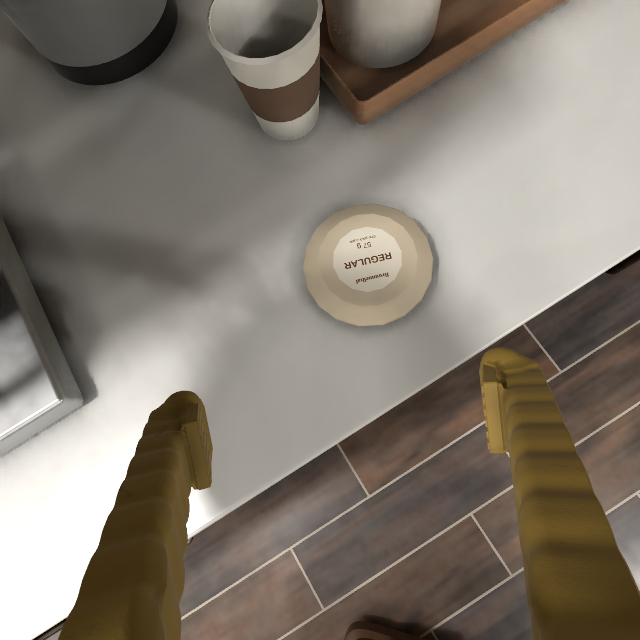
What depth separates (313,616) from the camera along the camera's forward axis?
3.569 feet

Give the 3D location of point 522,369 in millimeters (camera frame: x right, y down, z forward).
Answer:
(91, 22, 195)

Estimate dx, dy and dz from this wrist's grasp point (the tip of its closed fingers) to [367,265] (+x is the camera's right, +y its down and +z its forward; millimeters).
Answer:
(27, -89, 119)

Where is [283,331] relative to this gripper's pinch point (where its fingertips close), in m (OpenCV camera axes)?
(-0.042, -0.036, 0.135)

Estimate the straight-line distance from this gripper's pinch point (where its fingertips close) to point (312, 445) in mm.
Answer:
125

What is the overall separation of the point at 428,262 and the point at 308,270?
0.098 m

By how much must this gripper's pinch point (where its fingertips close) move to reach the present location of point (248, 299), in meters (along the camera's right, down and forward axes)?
(-0.073, -0.063, 0.145)

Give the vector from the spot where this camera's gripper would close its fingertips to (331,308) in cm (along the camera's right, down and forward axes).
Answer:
(-0.2, -5.5, 12.0)

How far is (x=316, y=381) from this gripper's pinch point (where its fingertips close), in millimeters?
123

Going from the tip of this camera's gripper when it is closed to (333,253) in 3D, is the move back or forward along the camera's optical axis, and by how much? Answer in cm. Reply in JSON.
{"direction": "forward", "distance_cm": 12.5}

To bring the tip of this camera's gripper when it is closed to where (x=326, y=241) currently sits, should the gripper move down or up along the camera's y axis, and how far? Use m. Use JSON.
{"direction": "up", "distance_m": 0.110}

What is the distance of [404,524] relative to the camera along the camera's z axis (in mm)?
1114

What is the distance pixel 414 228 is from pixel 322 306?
0.326 ft

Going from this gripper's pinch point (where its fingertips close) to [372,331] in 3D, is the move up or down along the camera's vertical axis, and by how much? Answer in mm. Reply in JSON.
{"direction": "up", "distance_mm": 36}

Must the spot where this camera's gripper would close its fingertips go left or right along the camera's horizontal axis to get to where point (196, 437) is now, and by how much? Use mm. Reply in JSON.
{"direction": "left", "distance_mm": 66}

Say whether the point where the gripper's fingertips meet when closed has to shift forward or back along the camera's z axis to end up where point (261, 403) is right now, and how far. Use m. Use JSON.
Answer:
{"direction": "forward", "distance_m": 0.123}

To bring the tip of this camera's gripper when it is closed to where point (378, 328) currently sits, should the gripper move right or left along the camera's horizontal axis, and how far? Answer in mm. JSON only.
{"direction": "right", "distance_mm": 36}

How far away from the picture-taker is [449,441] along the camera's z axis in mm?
1148

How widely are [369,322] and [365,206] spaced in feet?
0.330

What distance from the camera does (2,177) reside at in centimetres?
43.1
